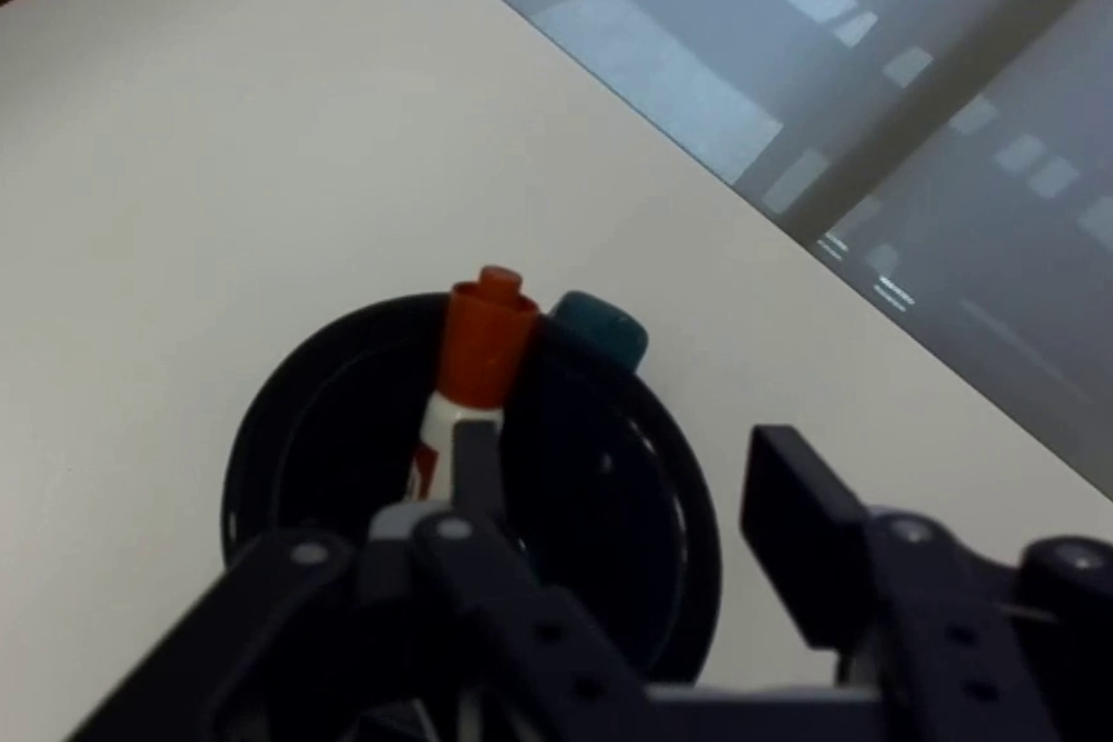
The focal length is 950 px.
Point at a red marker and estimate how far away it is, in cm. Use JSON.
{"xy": [491, 311], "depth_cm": 19.2}
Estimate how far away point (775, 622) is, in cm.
30.5
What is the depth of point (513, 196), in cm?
34.8
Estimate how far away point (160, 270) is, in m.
0.298
